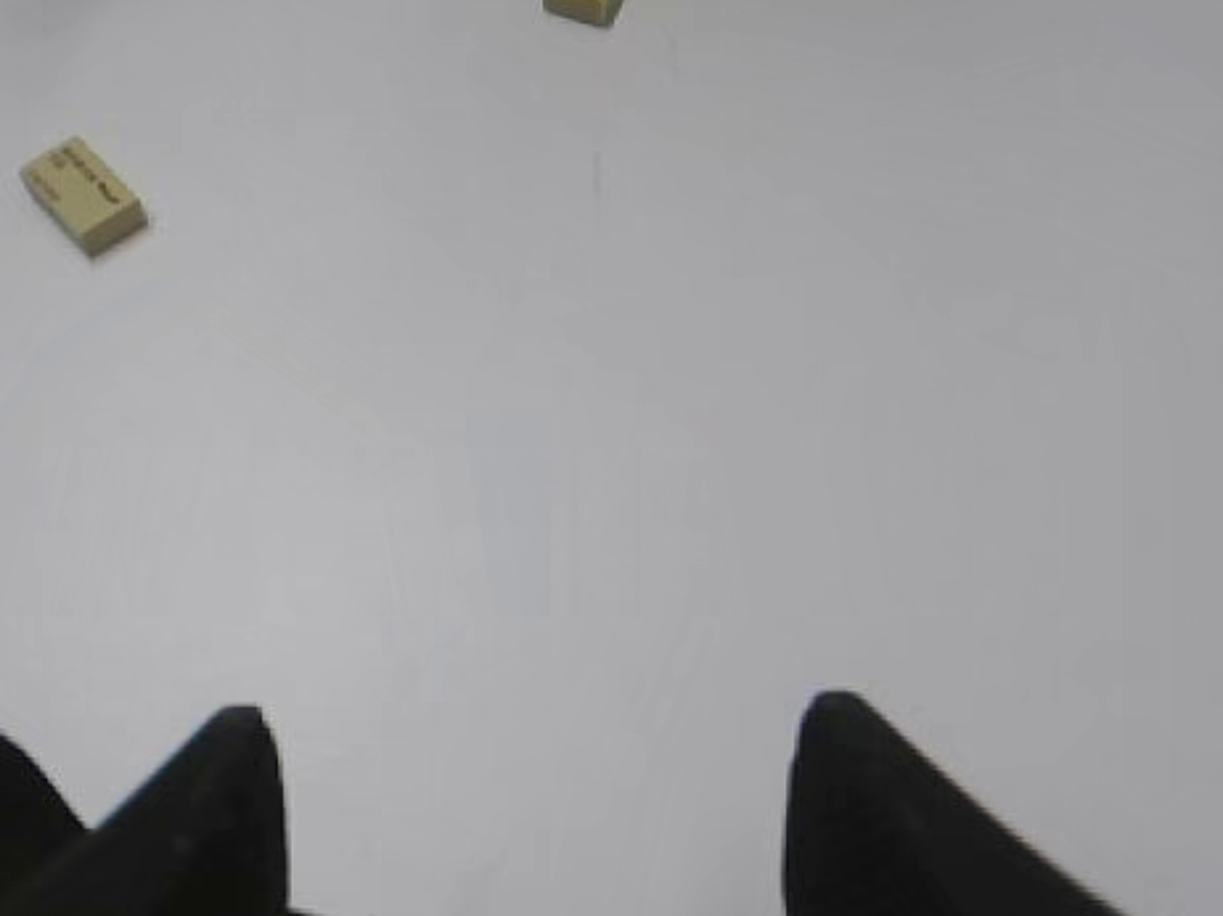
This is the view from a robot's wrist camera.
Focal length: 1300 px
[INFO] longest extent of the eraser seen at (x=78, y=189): 3.3 centimeters
